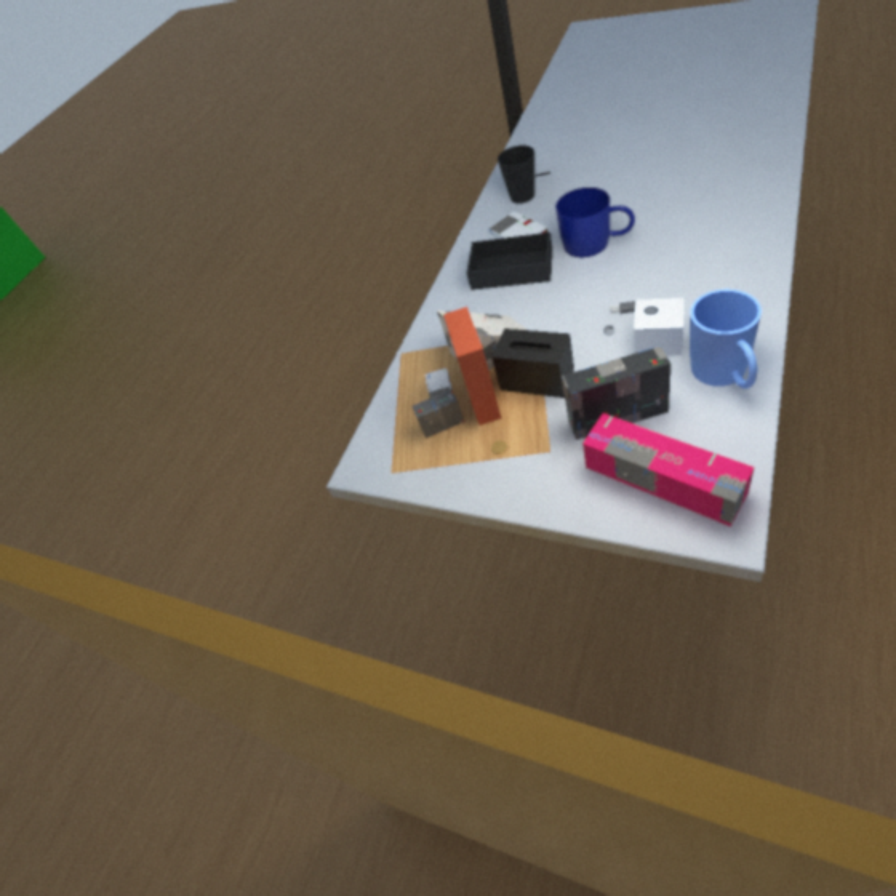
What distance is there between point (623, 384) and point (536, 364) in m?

0.13

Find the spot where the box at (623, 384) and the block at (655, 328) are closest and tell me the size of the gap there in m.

0.08

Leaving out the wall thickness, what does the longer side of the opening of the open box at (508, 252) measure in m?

0.13

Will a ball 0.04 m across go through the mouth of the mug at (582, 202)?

Yes

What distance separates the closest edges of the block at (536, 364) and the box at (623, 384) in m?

0.04

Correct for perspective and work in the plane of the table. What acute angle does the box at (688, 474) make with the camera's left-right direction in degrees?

36

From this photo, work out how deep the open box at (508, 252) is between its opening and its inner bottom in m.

0.03

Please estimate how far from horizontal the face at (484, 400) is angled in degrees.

90

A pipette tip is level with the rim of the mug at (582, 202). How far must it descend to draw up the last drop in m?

0.08

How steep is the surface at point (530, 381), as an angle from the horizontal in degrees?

90

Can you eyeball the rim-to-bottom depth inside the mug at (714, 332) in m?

0.10

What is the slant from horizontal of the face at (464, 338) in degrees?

0

